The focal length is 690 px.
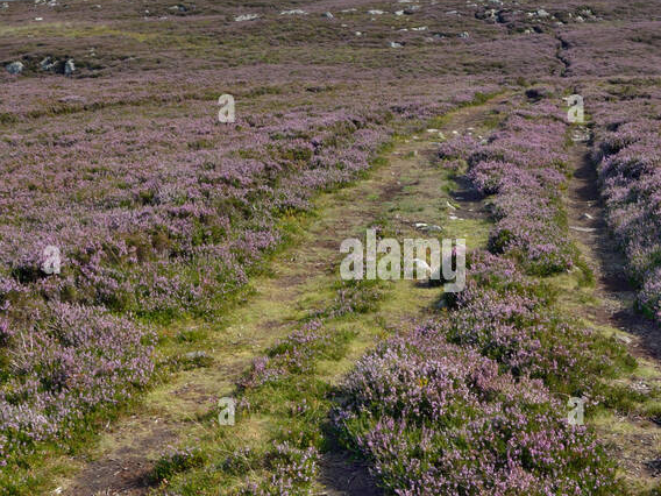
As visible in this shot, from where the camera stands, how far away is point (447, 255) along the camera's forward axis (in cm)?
1439

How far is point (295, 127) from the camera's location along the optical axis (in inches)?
1197

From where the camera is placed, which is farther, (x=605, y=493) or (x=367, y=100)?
(x=367, y=100)

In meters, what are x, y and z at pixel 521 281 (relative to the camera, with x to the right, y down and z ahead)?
(3.73, 0.66, 12.94)

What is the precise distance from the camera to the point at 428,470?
7.13 meters

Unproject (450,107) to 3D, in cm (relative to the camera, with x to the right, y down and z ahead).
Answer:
(685, -769, 3861)

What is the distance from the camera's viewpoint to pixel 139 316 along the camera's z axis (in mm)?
12720

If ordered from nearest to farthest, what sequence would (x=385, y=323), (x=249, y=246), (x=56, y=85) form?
(x=385, y=323) → (x=249, y=246) → (x=56, y=85)

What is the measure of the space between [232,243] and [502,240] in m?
6.20

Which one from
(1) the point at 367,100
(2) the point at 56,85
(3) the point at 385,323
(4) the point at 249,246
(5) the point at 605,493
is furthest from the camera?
(2) the point at 56,85

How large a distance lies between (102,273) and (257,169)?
935 centimetres

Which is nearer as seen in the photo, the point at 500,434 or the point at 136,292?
the point at 500,434

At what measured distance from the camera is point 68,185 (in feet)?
73.5

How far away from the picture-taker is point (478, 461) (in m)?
7.18

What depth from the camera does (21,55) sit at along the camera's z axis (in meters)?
69.6

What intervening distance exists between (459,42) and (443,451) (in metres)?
70.9

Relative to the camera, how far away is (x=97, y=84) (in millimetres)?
54782

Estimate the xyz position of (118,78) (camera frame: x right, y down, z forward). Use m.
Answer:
(-16.51, -13.15, 58.26)

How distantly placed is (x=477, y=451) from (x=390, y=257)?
320 inches

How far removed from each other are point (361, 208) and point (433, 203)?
7.01 ft

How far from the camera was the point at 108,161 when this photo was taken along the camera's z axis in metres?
25.8

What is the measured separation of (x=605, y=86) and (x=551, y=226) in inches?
1220

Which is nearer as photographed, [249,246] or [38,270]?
[38,270]
